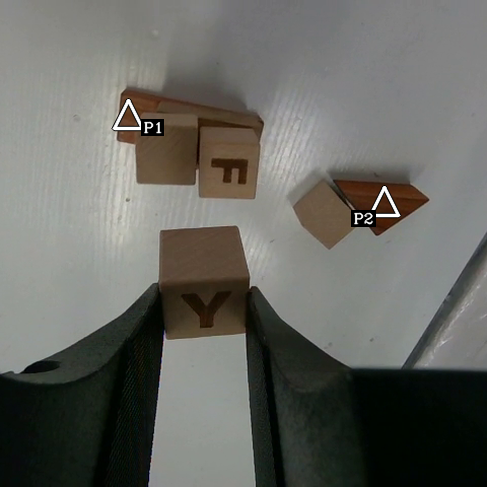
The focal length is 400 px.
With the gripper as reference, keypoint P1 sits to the left.
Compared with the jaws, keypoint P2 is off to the right.
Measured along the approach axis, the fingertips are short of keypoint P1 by 5.3 inches.
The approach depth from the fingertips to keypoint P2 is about 4.4 inches.
